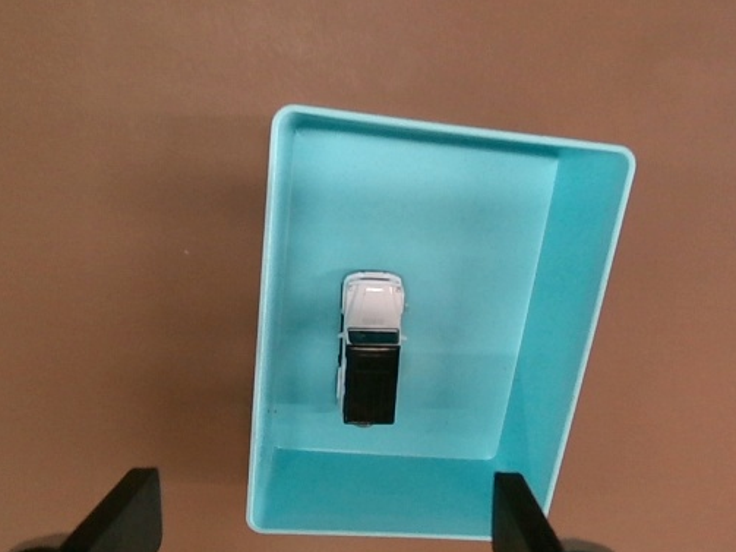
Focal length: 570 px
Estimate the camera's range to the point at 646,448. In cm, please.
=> ~56.1 centimeters
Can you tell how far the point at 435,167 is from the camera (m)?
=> ~0.464 meters
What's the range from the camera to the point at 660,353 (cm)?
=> ~53.1 centimeters
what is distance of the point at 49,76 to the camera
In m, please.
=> ~0.419 meters
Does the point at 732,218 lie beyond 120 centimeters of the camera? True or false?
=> false
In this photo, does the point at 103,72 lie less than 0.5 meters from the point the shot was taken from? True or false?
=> true
